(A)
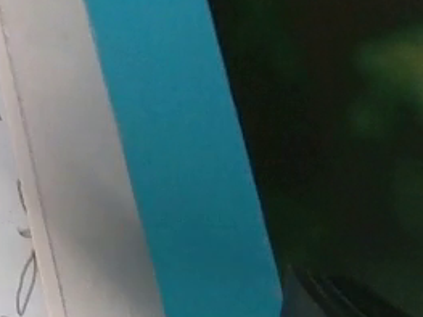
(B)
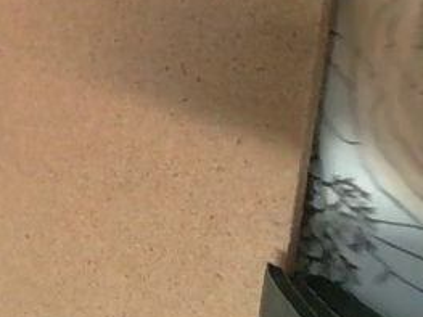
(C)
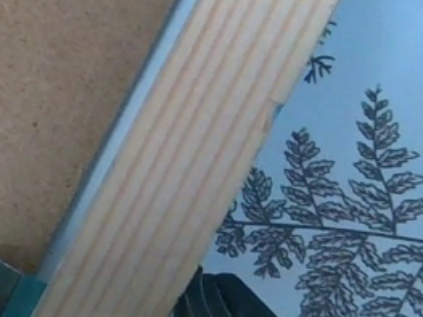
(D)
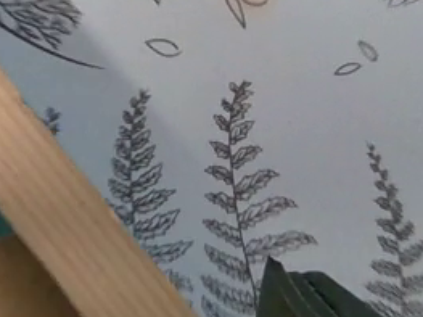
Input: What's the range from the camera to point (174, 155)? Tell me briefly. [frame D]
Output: 13.7 cm from the camera.
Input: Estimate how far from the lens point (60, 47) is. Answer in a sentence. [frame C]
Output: It's 10.2 cm away.
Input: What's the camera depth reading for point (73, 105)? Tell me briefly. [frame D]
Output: Maybe 13.2 cm.
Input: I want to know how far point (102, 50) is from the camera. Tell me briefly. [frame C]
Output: Close to 10.3 cm.
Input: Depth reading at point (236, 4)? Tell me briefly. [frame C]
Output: Roughly 8.8 cm from the viewpoint.
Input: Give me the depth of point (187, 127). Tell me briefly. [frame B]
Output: About 10.8 cm.
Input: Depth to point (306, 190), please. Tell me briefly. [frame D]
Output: Approximately 14.4 cm.
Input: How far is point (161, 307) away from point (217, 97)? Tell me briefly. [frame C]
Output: Close to 2.7 cm.
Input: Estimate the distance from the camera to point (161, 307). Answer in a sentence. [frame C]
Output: The camera is 9.0 cm from point (161, 307).
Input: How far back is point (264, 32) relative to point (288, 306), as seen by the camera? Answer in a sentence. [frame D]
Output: My estimate is 5.2 cm.
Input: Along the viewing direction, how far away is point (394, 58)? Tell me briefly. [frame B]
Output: Close to 8.4 cm.
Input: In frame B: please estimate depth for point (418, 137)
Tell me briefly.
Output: Depth: 8.4 cm.
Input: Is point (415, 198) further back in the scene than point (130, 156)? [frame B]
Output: nope
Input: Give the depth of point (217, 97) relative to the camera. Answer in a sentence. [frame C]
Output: It's roughly 8.8 cm from the lens.
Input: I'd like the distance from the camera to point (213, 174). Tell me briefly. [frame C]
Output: Depth: 8.9 cm.
